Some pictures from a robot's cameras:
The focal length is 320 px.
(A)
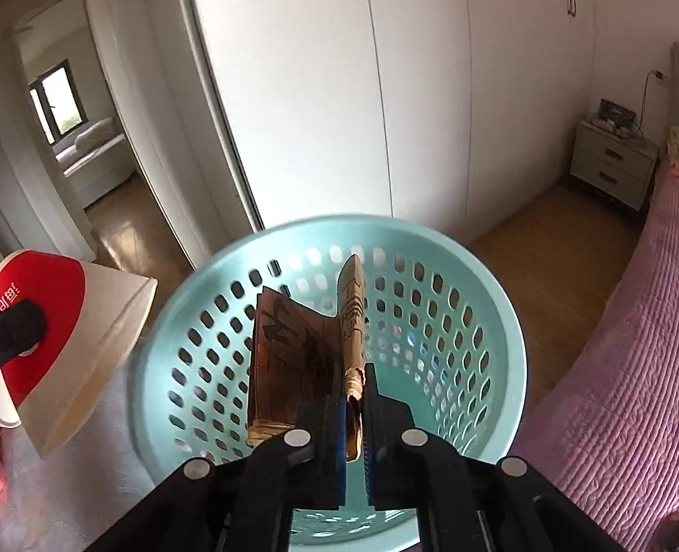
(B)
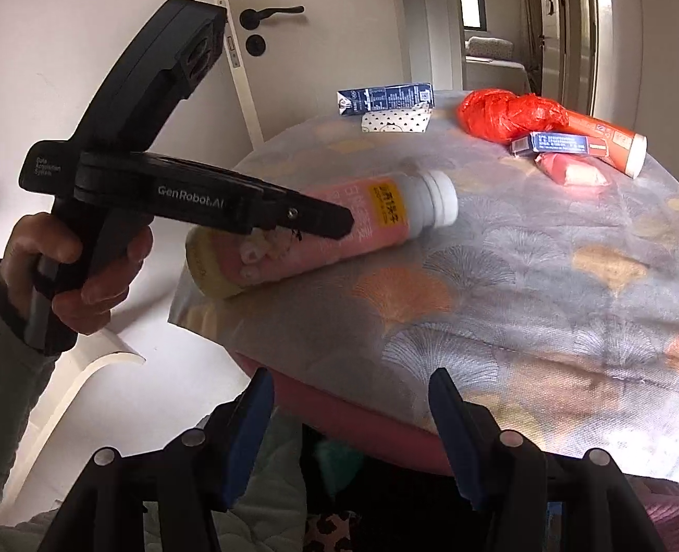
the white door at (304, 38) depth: 61.0 centimeters
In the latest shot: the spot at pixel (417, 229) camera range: 19.2 centimeters
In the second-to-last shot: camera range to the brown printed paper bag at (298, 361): 15.2 centimeters
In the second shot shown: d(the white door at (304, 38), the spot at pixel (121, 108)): 71.9 centimeters
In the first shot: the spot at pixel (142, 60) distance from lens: 68.1 centimeters
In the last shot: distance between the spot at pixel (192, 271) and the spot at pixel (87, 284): 6.6 centimeters
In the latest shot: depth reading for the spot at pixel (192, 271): 18.0 centimeters
